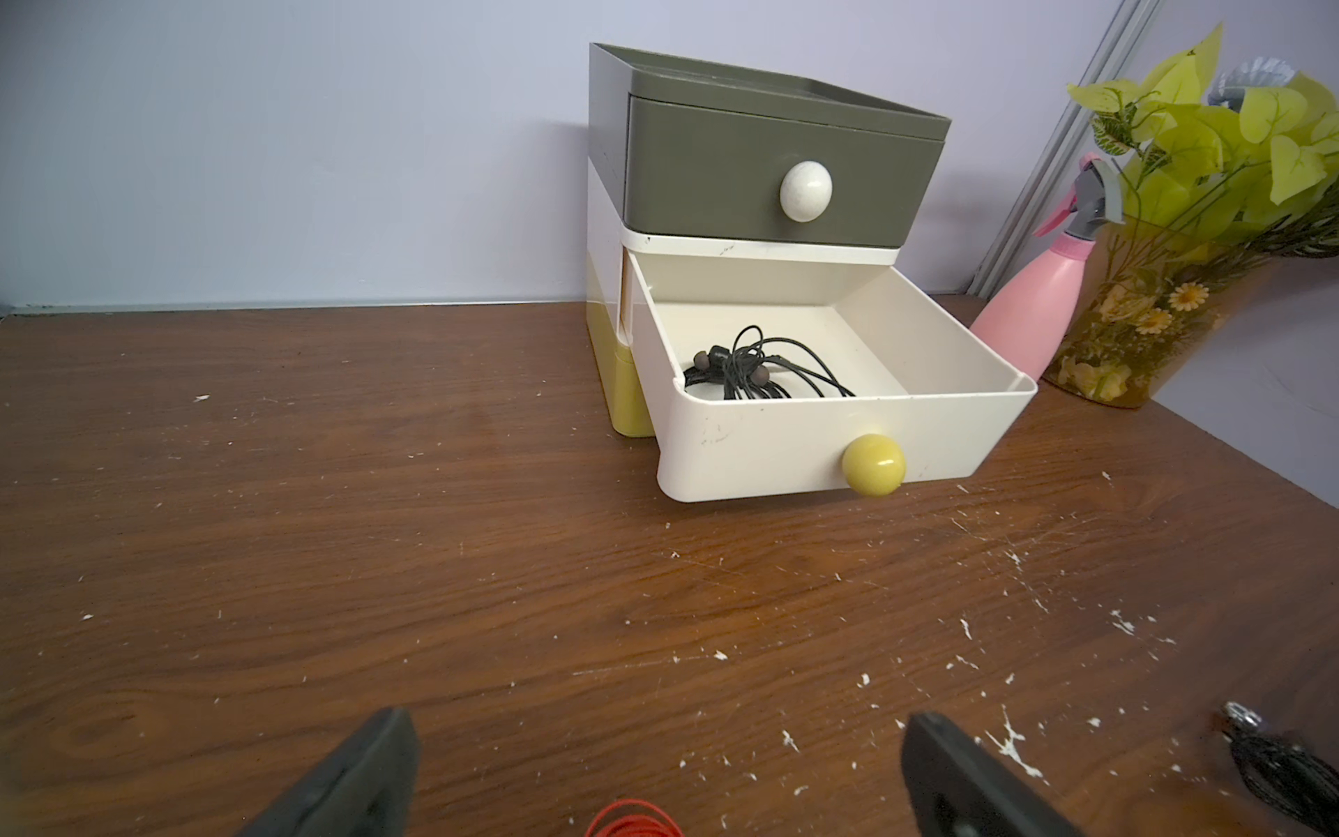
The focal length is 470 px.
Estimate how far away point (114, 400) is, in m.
0.333
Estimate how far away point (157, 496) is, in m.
0.281
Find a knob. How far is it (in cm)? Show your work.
Location: (806, 187)
Opposite edges: (780, 191), (831, 191)
Apparent span = 831 - 780 = 51 px
Actual span ≈ 2.9 cm
Depth = focal length × actual span / apparent span = 470 × 2.9 / 51 = 26.7 cm
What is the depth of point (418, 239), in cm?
48.2
